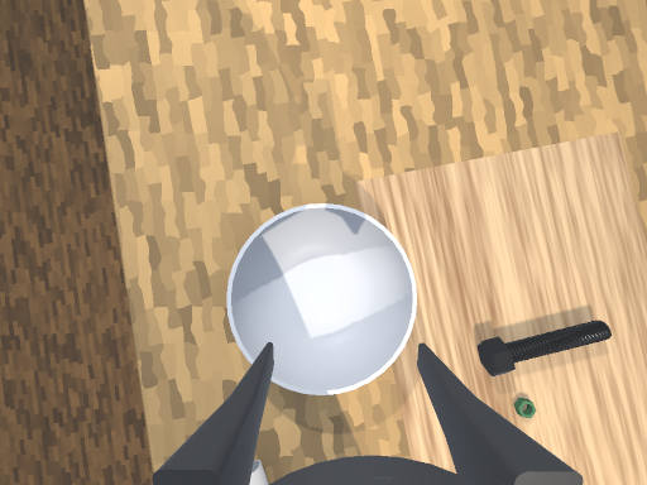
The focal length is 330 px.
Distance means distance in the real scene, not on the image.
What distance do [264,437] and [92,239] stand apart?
1083 millimetres

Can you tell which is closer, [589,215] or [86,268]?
[589,215]

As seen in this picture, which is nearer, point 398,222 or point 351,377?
point 351,377

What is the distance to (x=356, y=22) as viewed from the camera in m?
0.277

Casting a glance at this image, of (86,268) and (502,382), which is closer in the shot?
(502,382)

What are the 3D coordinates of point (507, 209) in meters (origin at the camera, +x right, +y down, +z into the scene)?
(0.155, -0.028, 0.274)

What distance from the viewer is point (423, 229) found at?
0.270 m

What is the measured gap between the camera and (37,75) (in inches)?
42.52

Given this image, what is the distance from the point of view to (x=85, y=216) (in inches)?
41.90

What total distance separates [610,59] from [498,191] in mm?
156

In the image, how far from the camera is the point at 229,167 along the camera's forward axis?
26.6 centimetres

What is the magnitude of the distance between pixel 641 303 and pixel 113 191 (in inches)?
17.58

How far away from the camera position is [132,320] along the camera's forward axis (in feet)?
0.843

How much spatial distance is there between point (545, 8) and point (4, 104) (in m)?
1.491

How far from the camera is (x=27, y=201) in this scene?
1.059m

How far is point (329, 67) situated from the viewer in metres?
0.274

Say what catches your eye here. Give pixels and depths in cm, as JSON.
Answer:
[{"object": "bowl", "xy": [322, 298], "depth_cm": 26.0}, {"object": "bolt", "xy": [538, 345], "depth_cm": 25.1}, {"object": "nut", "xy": [527, 411], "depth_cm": 26.4}]

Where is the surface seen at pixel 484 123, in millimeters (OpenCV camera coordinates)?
(137, -102, 277)
